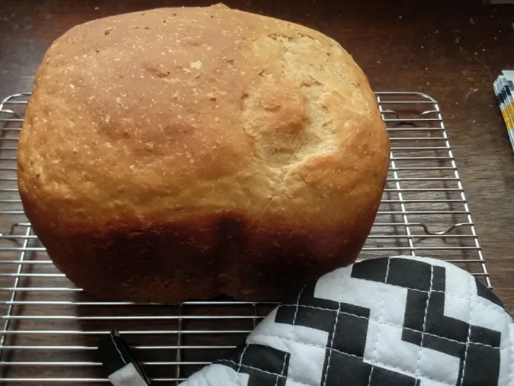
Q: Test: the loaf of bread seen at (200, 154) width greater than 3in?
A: Yes.
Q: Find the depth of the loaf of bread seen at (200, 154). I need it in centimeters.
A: 34.0
